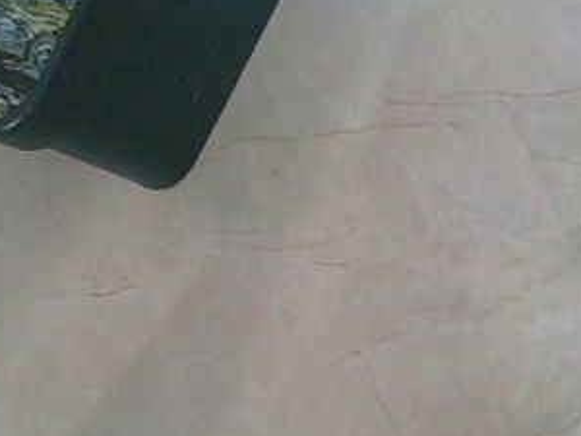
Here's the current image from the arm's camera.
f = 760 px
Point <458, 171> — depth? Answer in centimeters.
~19.9 centimeters
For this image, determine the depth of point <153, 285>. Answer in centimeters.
~22.4 centimeters
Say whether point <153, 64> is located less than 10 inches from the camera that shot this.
yes
